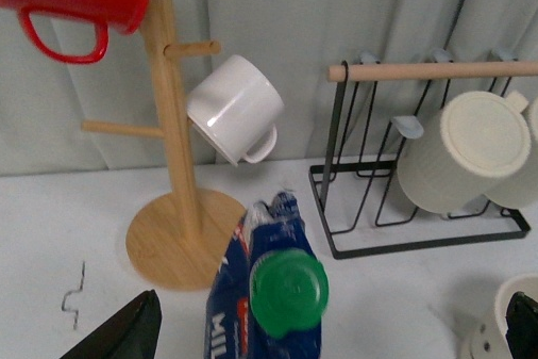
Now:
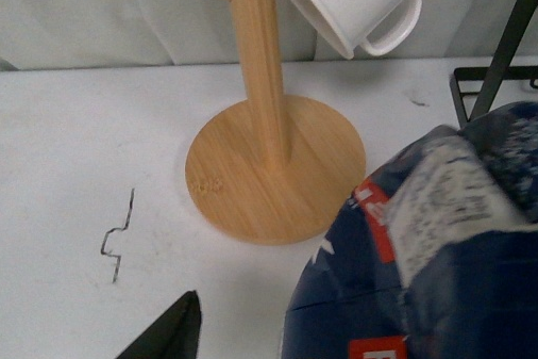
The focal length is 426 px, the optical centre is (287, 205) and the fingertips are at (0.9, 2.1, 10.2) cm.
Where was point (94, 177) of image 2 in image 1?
[50, 255]
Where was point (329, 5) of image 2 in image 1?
[220, 139]
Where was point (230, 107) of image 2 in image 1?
[156, 198]
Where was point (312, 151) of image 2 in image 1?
[217, 226]
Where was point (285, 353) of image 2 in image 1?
[208, 318]
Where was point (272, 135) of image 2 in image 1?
[190, 216]
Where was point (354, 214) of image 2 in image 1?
[236, 243]
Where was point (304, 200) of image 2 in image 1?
[214, 258]
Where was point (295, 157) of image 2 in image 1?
[205, 230]
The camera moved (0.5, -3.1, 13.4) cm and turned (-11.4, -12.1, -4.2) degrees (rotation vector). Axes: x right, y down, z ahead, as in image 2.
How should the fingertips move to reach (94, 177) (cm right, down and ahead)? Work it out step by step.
Same point in image 1: (50, 255)
Lens distortion: small
Without the rotation = (50, 255) rotated by (11.4, 12.1, 4.2) degrees = (157, 156)
Disparity in x = 157 − 94 = 63 px
Pixels from centre = 157 − 287 = -130 px
Depth = (focal length × move right − pixels from centre × move ahead) ÷ disparity = (426 × 0.5 − (-130) × 13.4) ÷ 63 = (213 − (-1742)) ÷ 63 = 1955 ÷ 63 = 31.0 cm
Right of the camera ≈ -14.2 cm
Down from the camera ≈ -2.1 cm
Offset = (right, down, depth) − fingertips = (-14.2, -2.1, 31.0) − (0.9, 2.1, 10.2) = (-15.1, -4.2, 20.8) cm
Between the fingers? no
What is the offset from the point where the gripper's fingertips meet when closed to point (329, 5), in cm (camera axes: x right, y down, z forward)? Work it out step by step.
Same point in image 1: (220, 139)
Lens distortion: small
Without the rotation = (220, 139) rotated by (11.4, 12.1, 4.2) degrees = (318, 47)
Disparity in y = 47 − 5 = 42 px
Pixels from centre = 47 − 205 = -158 px
Depth = (focal length × move down − pixels from centre × move ahead) ÷ disparity = (426 × (-3.1) − (-158) × 13.4) ÷ 42 = (-1320.6 − (-2117.2)) ÷ 42 = 796.6 ÷ 42 = 19.0 cm
Right of the camera = (x − centre x) × depth ÷ focal length = (329 − 287) × 19.0 ÷ 426 = 1.9 cm
Down from the camera = (y − centre y) × depth ÷ focal length = (5 − 205) × 19.0 ÷ 426 = -8.9 cm
Offset = (right, down, depth) − fingertips = (1.9, -8.9, 19.0) − (0.9, 2.1, 10.2) = (1.0, -11.0, 8.8) cm
Between the fingers? no
